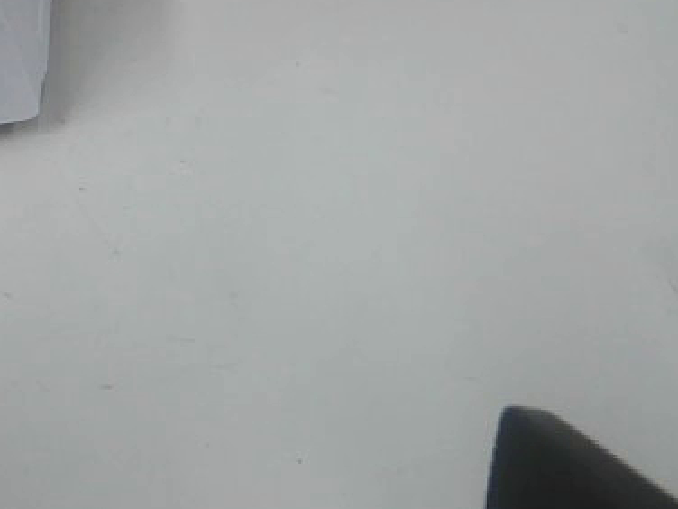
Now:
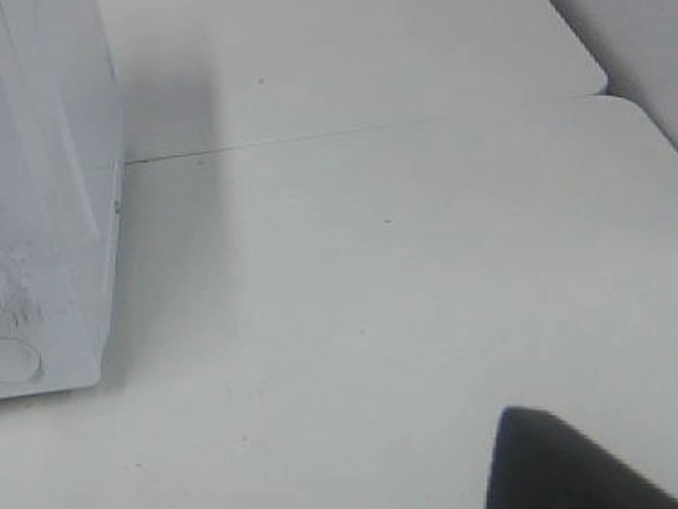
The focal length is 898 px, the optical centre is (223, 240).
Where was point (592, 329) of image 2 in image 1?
[517, 51]
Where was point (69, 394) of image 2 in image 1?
[10, 132]
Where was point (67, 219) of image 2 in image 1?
out of view
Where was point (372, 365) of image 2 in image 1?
[305, 93]
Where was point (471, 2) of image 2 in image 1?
out of view
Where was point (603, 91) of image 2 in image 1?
out of view
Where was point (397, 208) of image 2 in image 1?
out of view
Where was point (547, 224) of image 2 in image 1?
out of view
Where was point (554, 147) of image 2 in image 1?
out of view
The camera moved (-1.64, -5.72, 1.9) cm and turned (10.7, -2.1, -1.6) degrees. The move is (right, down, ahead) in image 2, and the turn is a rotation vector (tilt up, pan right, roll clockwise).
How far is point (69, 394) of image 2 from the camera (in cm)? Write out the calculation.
Same point in image 1: (10, 132)
Lens distortion: small
With the camera's turn undone = (10, 132) rotated by (-10.7, 2.1, 1.6) degrees = (46, 295)
Shift in y = 295 − 394 = -99 px
Pixels from centre = 295 − 240 = 55 px
Depth = (focal length × move down − pixels from centre × move ahead) / shift = (898 × (-5.72) − 55 × 1.9) / (-99) = (-5136.56 − 104.5) / (-99) = -5241.06 / (-99) = 52.9 cm
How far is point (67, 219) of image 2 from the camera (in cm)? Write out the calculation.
Same point in image 1: out of view, so can't triangulate
Depth ≈ 47.7 cm
